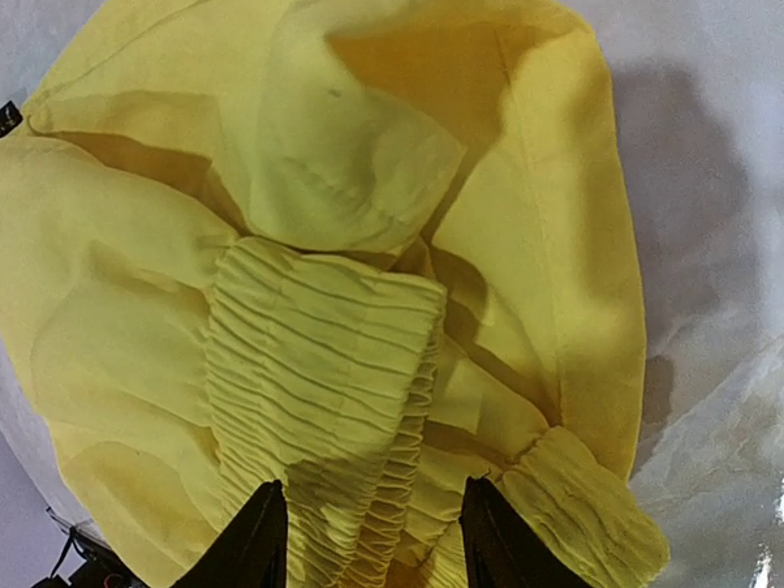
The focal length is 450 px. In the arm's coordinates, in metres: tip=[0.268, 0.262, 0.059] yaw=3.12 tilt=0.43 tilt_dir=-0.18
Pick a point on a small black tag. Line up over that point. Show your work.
Small black tag: pixel (7, 119)
Going straight down, the gripper lands at: (374, 502)
Gap right in the image ≈ -0.221 m
Gap up in the image ≈ 0.101 m
Image right, in the arm's axes = (cos(yaw), sin(yaw)) = (cos(3.12), sin(3.12)) = (-1.000, 0.022)
Image up, in the arm's axes = (-sin(yaw), cos(yaw)) = (-0.022, -1.000)
Move = gap right * image right + gap up * image up = -0.221 * (-1.000, 0.022) + 0.101 * (-0.022, -1.000) = (0.219, -0.106) m
Target = tip + move = (0.268, 0.262) + (0.219, -0.106) = (0.487, 0.156) m
Length of the move = sqrt(0.219^2 + (-0.106)^2) = 0.243 m
Lined up before moving (within 0.02 m)? 0.243 >= 0.02, so no
